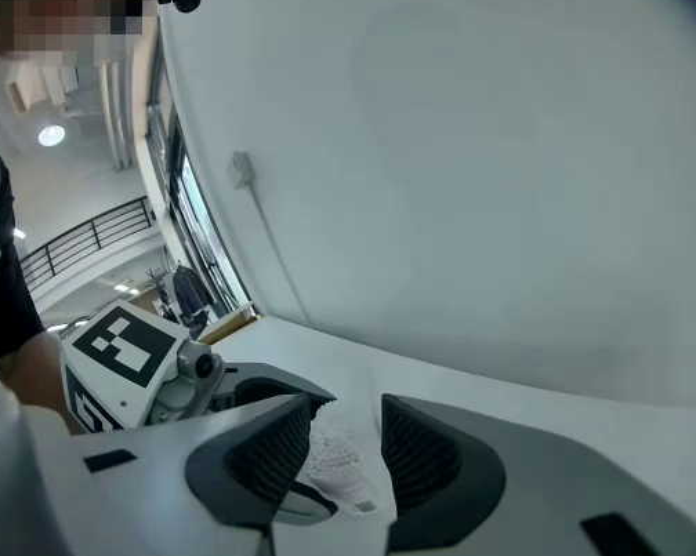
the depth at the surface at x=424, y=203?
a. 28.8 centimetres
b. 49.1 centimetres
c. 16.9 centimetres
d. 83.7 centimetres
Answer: a.
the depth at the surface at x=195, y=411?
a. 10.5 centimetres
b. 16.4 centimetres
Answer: a.
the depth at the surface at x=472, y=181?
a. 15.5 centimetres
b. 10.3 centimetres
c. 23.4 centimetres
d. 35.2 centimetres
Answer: c.
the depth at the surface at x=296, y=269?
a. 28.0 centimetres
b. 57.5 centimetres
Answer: b.
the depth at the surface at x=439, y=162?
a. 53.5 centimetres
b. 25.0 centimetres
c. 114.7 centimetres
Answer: b.
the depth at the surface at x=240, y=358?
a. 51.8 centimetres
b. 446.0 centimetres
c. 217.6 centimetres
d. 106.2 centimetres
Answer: a.
